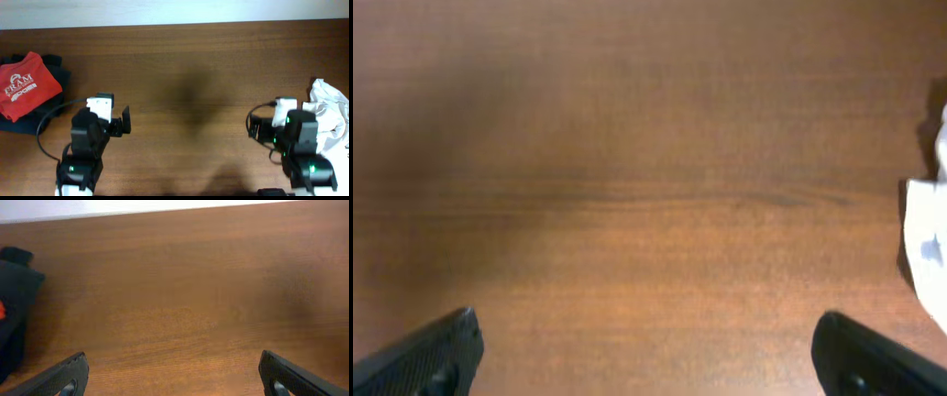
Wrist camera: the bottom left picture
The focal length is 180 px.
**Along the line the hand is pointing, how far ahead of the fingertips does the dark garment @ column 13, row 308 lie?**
15.2 cm

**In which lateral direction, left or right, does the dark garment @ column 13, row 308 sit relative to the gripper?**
left

